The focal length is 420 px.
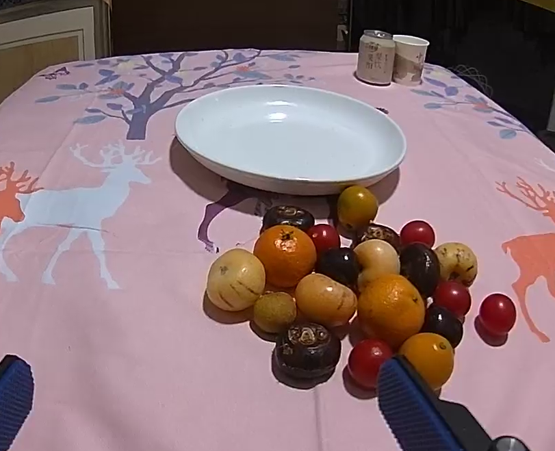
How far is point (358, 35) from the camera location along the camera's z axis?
140.0 cm

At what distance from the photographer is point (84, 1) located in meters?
1.236

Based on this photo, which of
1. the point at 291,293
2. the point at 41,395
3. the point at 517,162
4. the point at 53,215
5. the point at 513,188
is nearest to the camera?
the point at 41,395

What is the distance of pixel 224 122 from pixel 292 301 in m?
0.305

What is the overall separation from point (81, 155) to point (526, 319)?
479 mm

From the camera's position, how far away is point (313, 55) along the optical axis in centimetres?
80.6

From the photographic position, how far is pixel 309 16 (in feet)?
4.648

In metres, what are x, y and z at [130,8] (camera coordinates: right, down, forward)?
(-0.498, -0.795, 1.311)

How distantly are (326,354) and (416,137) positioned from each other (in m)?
0.397

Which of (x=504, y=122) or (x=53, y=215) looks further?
(x=504, y=122)

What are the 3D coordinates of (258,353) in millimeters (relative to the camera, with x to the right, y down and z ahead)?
(-11, 82, 262)

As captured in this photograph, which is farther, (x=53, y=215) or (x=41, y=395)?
(x=53, y=215)

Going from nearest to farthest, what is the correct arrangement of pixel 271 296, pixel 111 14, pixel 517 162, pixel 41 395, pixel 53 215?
1. pixel 41 395
2. pixel 271 296
3. pixel 53 215
4. pixel 517 162
5. pixel 111 14

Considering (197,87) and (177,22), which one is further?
(177,22)

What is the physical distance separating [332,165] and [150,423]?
321 millimetres

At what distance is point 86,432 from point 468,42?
67.49 inches

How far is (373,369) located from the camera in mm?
237

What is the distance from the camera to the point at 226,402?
0.230m

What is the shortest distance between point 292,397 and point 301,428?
2.2cm

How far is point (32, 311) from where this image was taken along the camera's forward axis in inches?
10.22

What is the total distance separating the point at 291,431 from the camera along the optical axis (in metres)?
0.219

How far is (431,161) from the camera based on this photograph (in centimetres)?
49.7

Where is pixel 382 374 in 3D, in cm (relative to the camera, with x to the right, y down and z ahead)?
(3.1, 4.1, 11.2)
